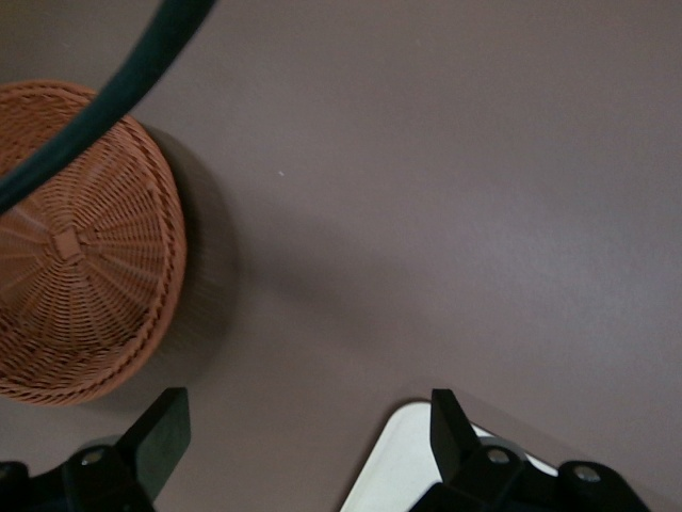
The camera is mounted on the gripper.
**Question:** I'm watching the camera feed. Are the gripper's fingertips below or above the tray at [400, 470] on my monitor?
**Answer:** Above.

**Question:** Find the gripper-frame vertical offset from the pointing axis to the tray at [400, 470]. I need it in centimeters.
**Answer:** Down 17.0 centimeters.

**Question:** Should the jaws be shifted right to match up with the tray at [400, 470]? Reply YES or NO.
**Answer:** YES.

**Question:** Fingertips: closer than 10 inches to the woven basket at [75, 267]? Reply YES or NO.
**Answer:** NO.

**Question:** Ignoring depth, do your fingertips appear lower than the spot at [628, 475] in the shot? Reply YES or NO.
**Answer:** NO.

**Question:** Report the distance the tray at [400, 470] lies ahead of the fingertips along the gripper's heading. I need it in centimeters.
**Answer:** 18.3 centimeters.

